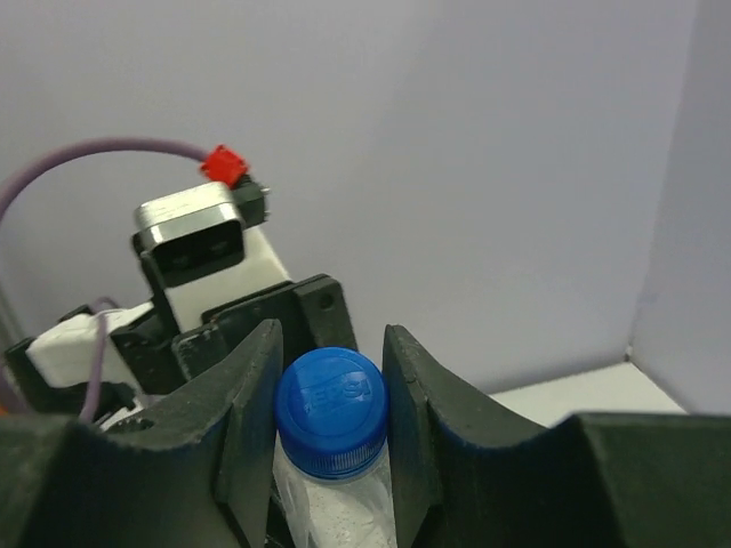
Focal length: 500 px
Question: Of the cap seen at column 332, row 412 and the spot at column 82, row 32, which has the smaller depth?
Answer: That would be the cap seen at column 332, row 412.

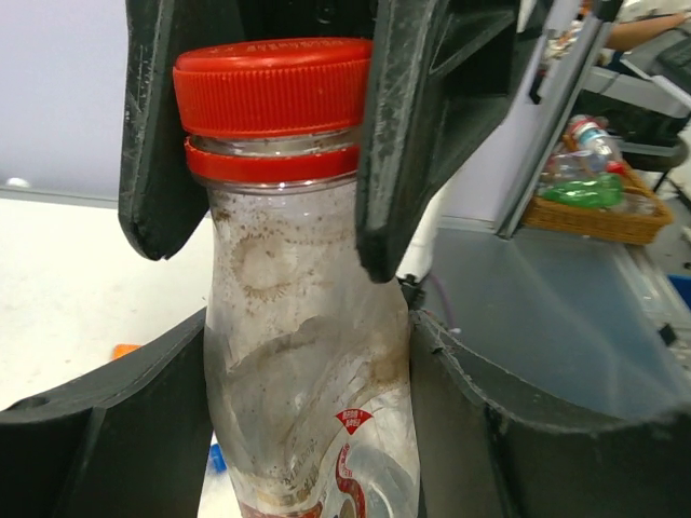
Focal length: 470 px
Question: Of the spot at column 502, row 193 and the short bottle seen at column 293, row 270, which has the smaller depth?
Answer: That would be the short bottle seen at column 293, row 270.

